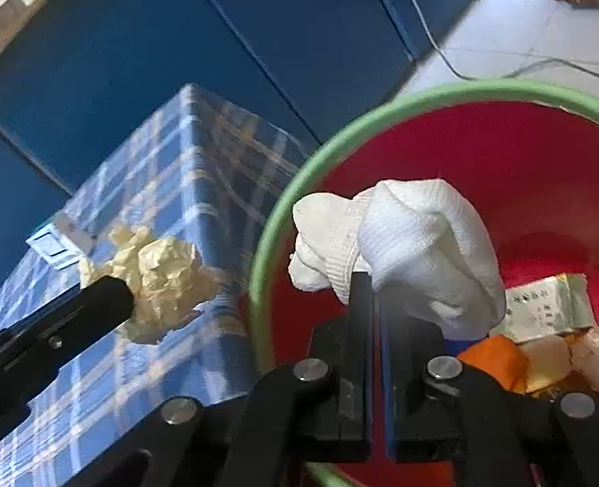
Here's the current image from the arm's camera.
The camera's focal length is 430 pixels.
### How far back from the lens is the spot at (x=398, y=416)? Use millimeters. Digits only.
74

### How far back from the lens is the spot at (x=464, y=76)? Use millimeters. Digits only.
1005

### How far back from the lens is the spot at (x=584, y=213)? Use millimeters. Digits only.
252

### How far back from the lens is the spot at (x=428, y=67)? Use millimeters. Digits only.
1104

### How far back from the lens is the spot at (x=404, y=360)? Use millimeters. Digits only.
86

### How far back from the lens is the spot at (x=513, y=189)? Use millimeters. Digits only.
275

